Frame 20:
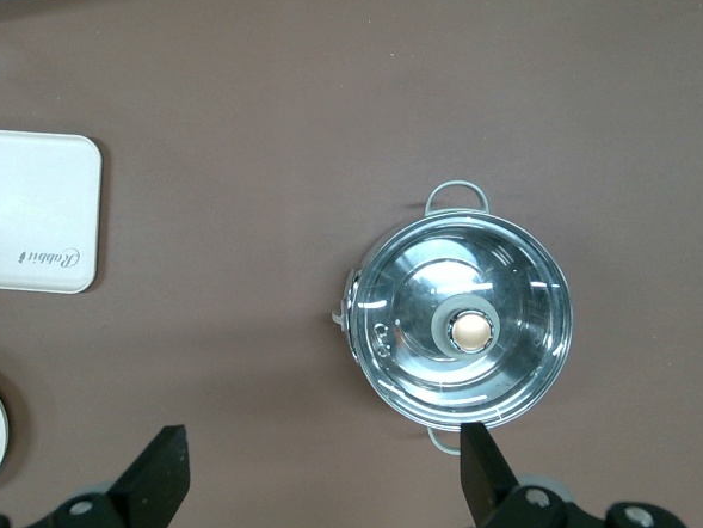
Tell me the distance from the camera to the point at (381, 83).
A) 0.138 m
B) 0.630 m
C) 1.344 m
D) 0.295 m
B)
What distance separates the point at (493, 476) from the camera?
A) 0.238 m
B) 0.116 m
B)
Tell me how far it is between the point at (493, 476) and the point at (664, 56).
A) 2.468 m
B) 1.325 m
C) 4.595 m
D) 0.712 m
D)
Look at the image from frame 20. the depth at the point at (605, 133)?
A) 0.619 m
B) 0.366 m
A)
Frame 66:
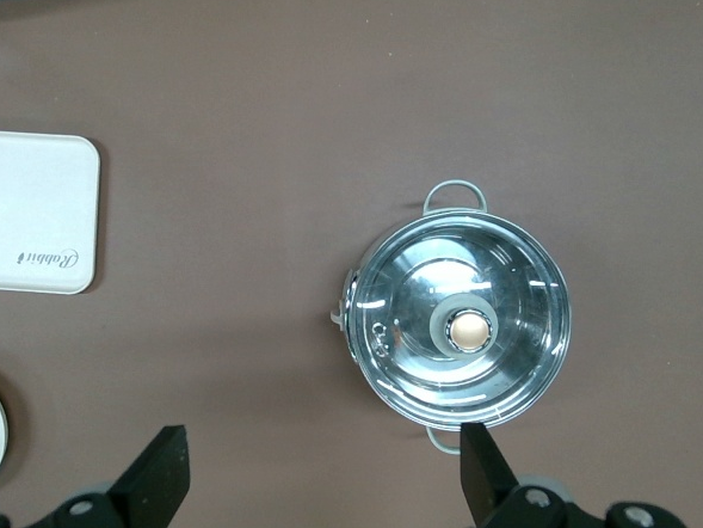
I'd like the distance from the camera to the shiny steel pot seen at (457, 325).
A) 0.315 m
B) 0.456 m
B)
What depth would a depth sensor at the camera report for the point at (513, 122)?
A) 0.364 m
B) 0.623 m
B)
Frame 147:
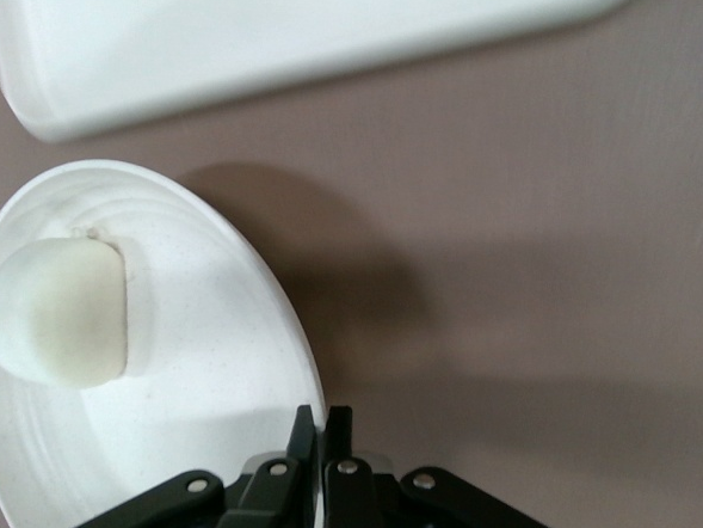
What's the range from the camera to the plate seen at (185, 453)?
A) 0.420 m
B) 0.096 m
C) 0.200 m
C)
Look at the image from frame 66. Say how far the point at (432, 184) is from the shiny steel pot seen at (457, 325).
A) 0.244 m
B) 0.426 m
A)
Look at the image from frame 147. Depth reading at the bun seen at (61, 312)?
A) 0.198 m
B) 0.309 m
A)
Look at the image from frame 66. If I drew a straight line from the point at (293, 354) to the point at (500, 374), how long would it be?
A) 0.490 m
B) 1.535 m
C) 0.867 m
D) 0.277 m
D)
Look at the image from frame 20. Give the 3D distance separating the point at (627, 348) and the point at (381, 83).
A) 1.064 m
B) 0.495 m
B)
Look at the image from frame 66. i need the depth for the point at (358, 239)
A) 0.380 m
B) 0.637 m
B)
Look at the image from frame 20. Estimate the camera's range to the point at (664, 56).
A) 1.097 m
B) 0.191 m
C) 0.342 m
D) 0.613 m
D)
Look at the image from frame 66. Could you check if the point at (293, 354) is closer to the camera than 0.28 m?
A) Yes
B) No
B)
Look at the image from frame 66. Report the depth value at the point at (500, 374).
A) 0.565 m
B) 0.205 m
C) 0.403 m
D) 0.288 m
A)
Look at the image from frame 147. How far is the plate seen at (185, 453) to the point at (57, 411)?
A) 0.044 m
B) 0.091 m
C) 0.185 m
B)
